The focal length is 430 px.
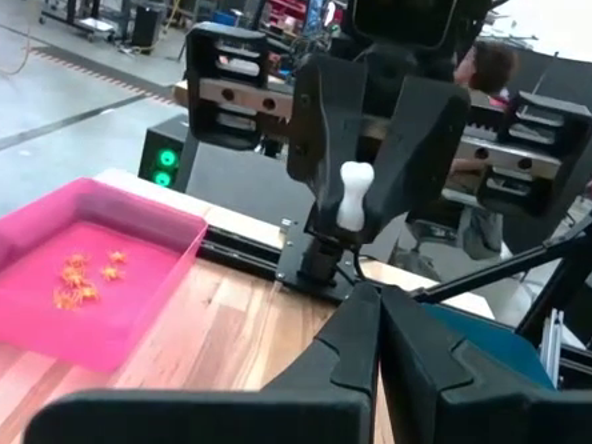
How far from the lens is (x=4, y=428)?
36.5cm

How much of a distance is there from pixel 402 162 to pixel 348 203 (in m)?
0.030

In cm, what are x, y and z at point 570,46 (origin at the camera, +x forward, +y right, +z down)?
(411.7, 278.4, -179.4)

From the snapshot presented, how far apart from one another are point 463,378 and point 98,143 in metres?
3.264

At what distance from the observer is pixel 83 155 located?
9.111 feet

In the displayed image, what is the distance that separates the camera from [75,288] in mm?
522

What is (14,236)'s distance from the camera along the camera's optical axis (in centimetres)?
51.9

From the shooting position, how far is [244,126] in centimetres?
22.7

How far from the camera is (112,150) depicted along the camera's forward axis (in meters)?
2.963

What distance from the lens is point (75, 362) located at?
435 millimetres

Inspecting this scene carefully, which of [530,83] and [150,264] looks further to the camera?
[530,83]

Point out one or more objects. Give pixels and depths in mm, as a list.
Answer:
- white bone (354, 198): 141 mm

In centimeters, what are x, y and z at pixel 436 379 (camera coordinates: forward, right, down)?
(6.0, 2.0, 2.3)

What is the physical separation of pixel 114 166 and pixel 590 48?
14.566 ft

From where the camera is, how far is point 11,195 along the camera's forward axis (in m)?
2.179

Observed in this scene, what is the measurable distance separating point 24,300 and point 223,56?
0.318 meters

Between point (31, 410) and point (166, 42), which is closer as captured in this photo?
point (31, 410)

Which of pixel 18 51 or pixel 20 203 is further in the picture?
pixel 18 51
